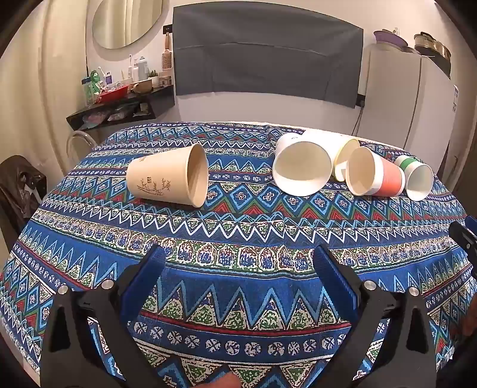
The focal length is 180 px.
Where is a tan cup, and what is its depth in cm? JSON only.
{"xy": [174, 175], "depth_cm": 16.9}
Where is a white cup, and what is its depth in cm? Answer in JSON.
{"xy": [302, 167], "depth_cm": 23.0}
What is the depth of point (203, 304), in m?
0.12
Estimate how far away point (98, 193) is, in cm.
22.1
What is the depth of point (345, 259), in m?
0.15
